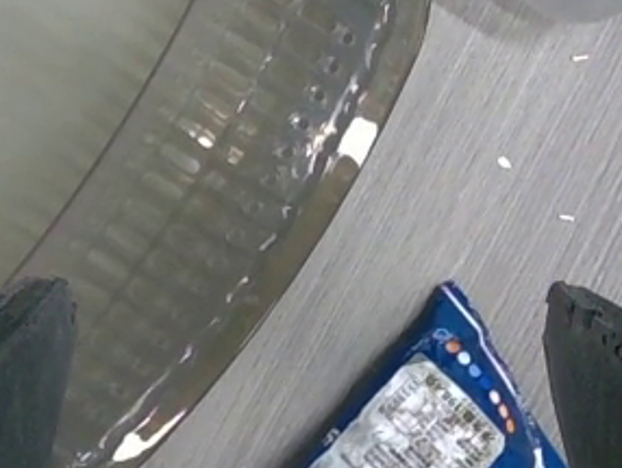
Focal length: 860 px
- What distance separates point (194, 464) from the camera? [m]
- approx. 0.354 m
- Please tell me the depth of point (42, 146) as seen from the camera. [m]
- approx. 0.327 m
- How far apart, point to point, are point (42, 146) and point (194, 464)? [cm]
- approx. 14.1 cm
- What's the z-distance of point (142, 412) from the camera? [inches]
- approx. 10.8 in
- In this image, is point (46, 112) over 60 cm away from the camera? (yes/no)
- no
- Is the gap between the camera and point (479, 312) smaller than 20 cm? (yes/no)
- no
